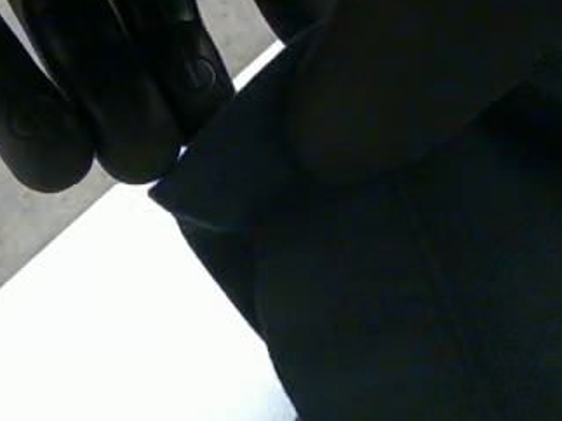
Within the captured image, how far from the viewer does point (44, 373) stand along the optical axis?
0.475m

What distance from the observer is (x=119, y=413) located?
41.1 centimetres

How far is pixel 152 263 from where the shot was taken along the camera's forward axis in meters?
0.512

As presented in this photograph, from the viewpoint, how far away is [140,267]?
515 millimetres

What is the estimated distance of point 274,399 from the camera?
0.375m

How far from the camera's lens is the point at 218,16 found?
681 millimetres

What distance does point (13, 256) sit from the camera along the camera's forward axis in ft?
2.038

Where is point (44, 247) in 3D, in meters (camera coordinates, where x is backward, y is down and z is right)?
(-0.633, 0.036, -0.225)

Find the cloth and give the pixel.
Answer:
[526,343]

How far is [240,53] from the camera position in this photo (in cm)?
70.4

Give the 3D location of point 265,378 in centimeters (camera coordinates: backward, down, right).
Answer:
(-38.8, 9.4, -1.0)
